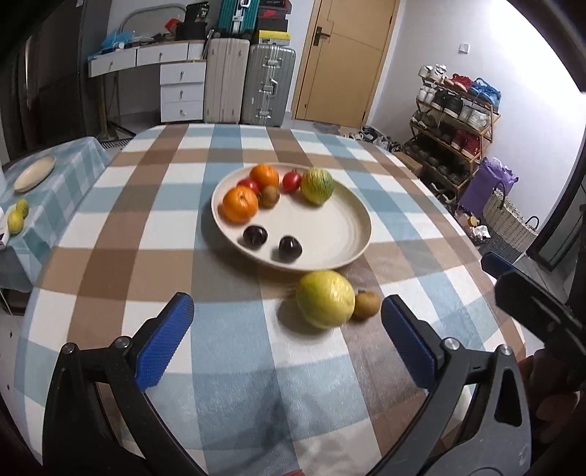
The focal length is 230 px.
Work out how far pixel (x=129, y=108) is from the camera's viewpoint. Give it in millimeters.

It's roughly 1573 mm from the lens.

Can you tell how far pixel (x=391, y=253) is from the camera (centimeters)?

Estimated at 28.0 cm.

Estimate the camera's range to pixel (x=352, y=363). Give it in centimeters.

It's roughly 16.7 cm from the lens.

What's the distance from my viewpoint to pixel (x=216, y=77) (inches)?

Roughly 52.9 in from the viewpoint.

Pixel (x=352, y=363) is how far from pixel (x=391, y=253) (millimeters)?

~164 mm

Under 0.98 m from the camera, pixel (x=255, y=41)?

nope

